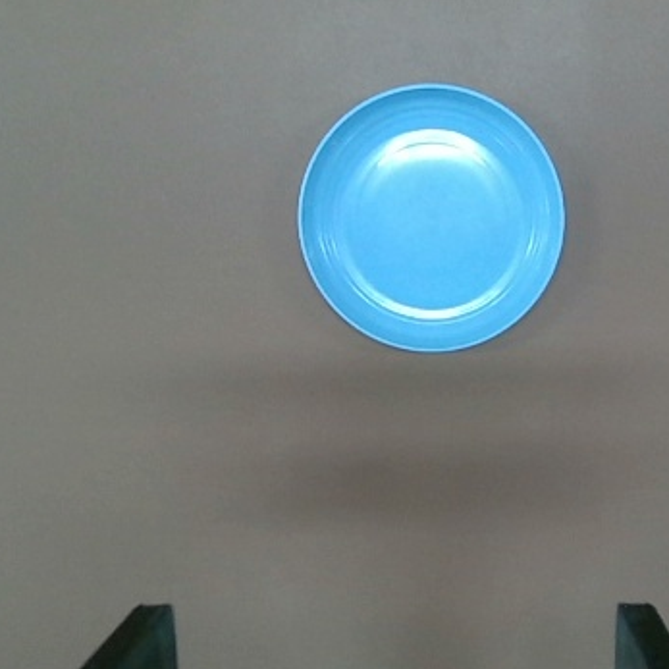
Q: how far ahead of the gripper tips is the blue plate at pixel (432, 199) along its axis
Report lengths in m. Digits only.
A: 0.418
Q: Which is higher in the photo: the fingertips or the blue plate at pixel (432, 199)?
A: the blue plate at pixel (432, 199)
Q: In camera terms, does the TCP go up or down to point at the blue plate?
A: up
